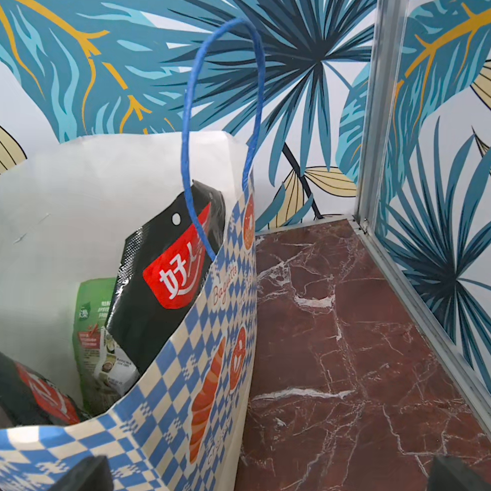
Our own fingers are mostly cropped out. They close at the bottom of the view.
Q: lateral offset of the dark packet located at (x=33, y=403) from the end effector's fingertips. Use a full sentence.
For the fingers to line up with the dark packet located at (x=33, y=403), the hand should shift 13.2cm left.

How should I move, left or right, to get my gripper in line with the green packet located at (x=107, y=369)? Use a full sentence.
The green packet located at (x=107, y=369) is positioned to the gripper's left.

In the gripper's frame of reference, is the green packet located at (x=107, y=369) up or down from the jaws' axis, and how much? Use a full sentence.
In the tool frame, the vertical correction needed to align with the green packet located at (x=107, y=369) is 12.9cm down.

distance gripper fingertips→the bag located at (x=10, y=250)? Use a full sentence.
From the fingertips, the distance to the bag located at (x=10, y=250) comes to 32.5cm.

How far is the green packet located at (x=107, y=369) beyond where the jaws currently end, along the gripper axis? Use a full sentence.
Moving straight along its axis, the tool tip reaches the level of the green packet located at (x=107, y=369) after 19.1cm.

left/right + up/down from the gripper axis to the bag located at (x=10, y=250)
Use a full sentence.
To center the bag located at (x=10, y=250) on the tool axis, the gripper moves 23.6cm left and 2.7cm down.

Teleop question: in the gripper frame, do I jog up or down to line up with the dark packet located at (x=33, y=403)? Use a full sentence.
For pointing at the dark packet located at (x=33, y=403), the required vertical shift in the end effector's frame is down.

